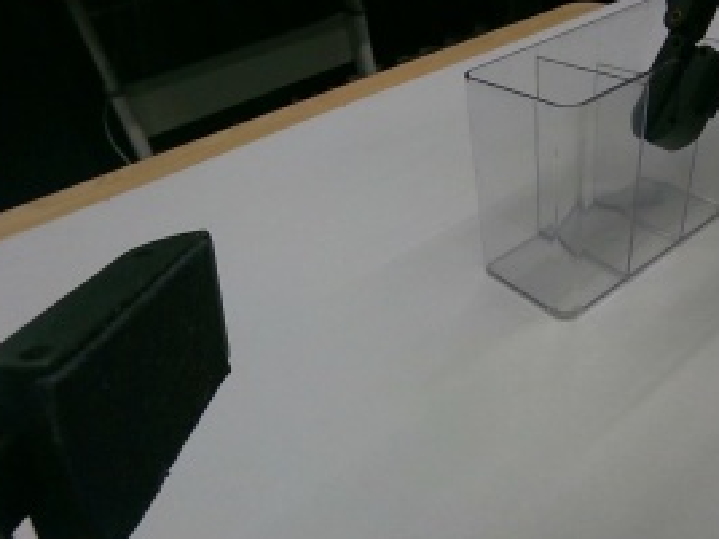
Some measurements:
What depth does the camera see the spot at [650, 175] at? Measure in centimetres. Round it. Use a full sentence.
Answer: The spot at [650, 175] is at a depth of 23 cm.
What depth would a depth sensor at the camera report for the spot at [559, 207]? Measure in centimetres. Round it. Use a full sentence.
Answer: The spot at [559, 207] lies at roughly 23 cm from the camera.
does the spot at [307, 205] sit further than 20 cm away from the lens
Answer: Yep.
the depth at the spot at [237, 111]? Measure in centimetres. Round it. Use a full sentence.
Answer: The range from the camera to the spot at [237, 111] is 210 cm.
